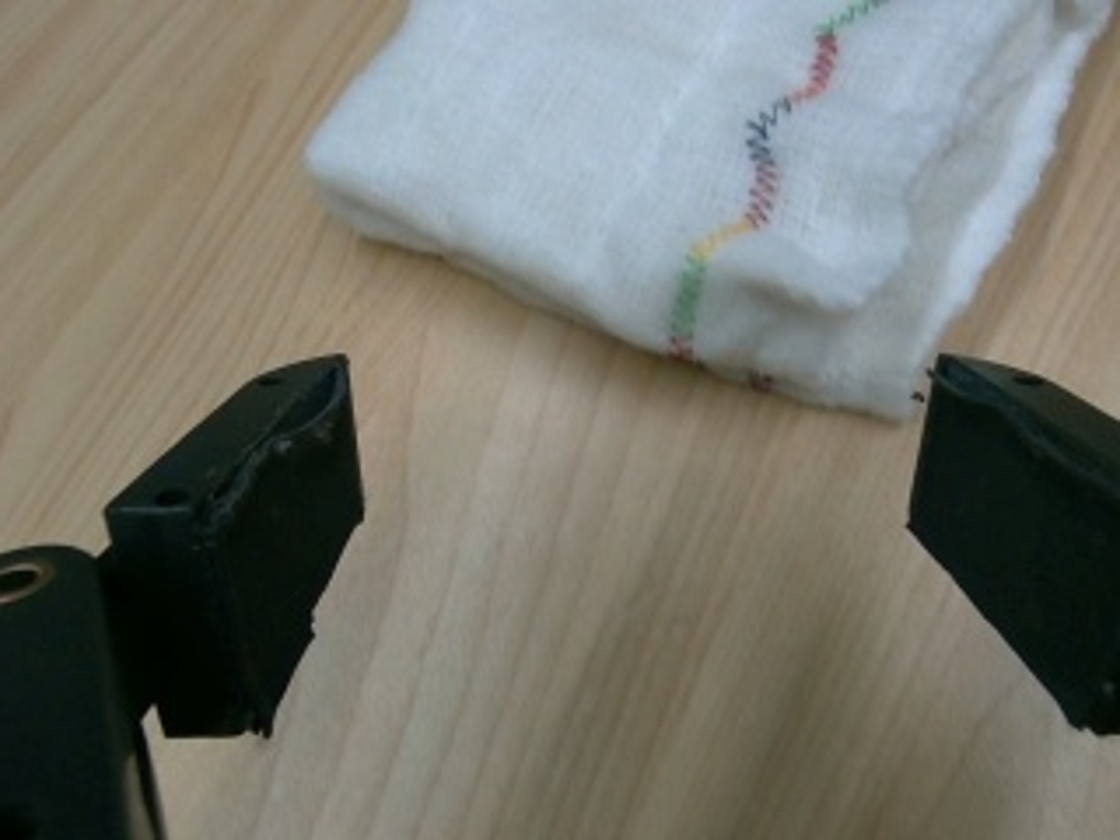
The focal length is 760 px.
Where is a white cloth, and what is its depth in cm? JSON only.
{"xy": [729, 173], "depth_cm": 13.9}
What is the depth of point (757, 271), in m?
0.131
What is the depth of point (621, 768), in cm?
12.9
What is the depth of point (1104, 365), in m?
0.138
